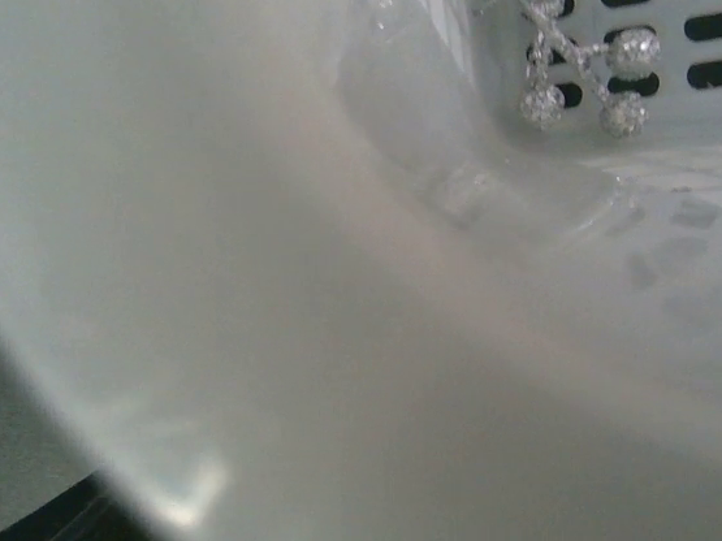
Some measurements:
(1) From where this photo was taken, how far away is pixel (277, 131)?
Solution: 13.0 centimeters
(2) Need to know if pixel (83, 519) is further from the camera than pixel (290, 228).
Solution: No
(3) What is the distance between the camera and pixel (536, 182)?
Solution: 12.1 centimeters
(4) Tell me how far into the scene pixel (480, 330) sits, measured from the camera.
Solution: 12.3 centimeters
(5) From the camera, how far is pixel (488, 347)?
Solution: 12.1 centimeters
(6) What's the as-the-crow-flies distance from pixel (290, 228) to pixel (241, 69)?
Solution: 4.2 centimeters
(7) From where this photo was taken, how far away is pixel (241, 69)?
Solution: 12.9 centimeters
